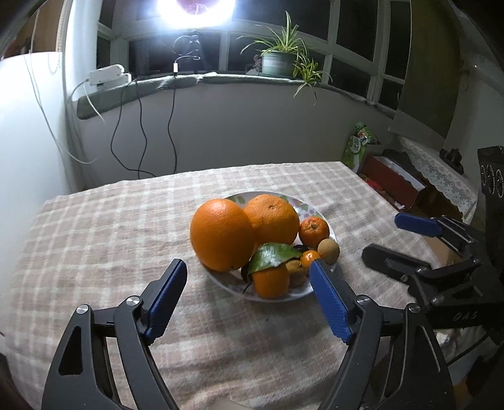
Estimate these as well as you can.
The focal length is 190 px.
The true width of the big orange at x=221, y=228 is 0.059 m.
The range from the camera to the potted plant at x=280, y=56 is 0.543 m.
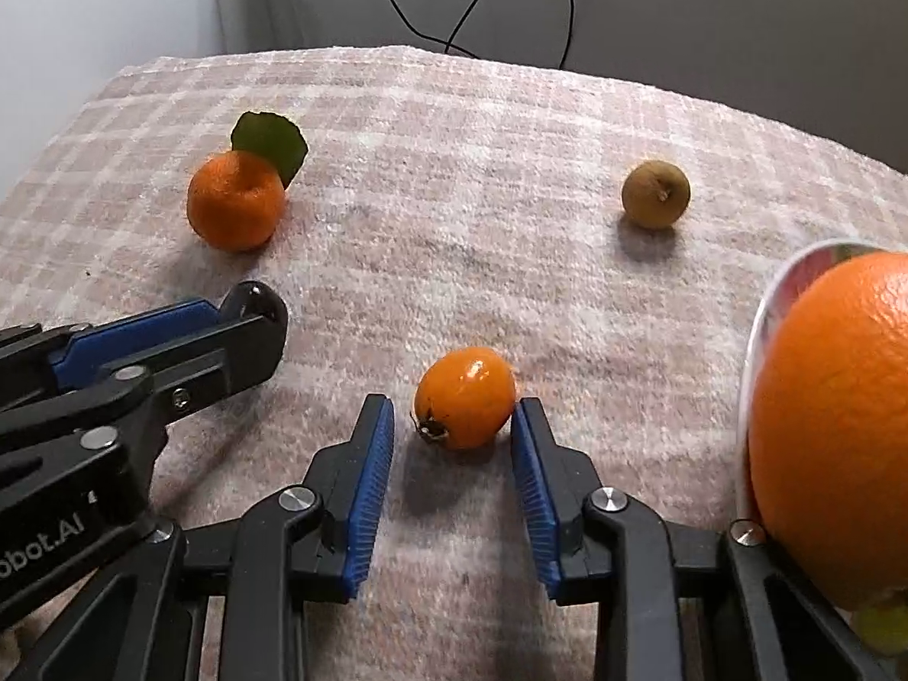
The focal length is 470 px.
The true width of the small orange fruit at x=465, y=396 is 0.025 m.
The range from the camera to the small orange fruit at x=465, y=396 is 0.111 m.
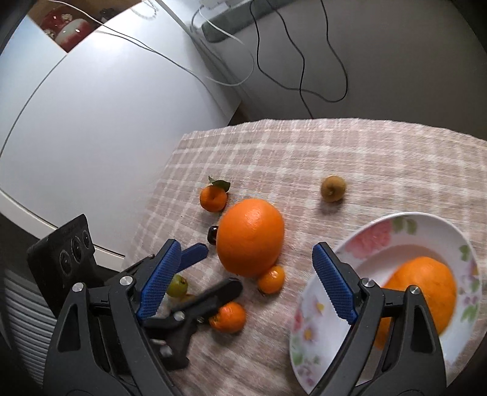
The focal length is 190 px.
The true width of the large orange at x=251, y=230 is 0.061 m.
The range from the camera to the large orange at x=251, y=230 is 0.155 m.
